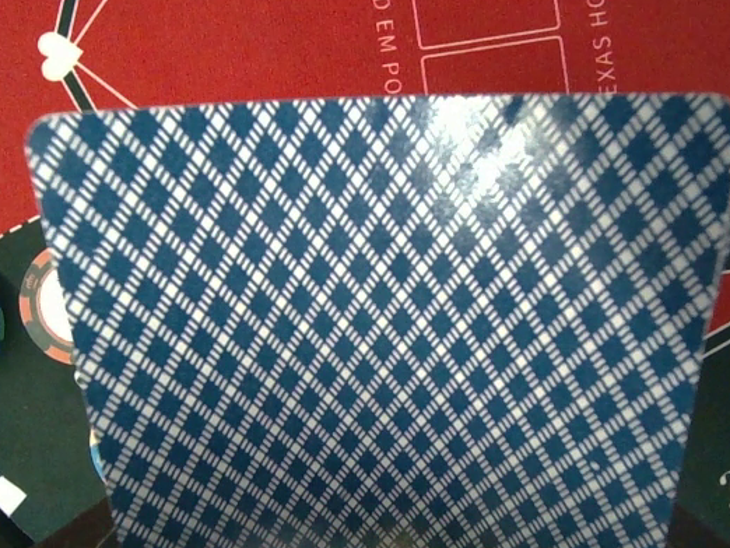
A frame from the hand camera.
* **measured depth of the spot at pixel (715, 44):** 6.8 in.
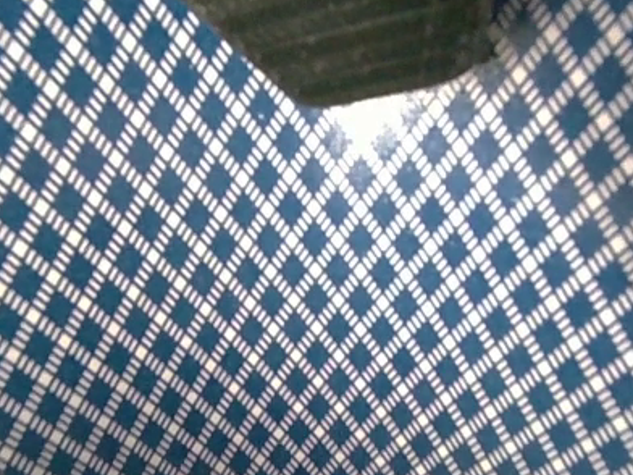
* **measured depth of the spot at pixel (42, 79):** 1.9 in.
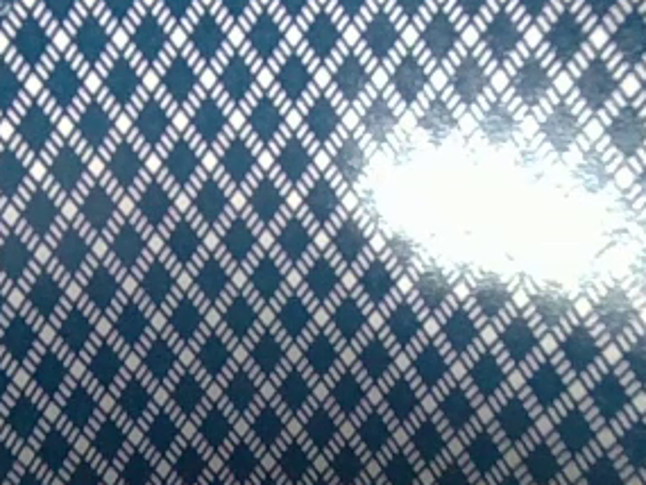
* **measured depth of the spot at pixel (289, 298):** 2.4 in.
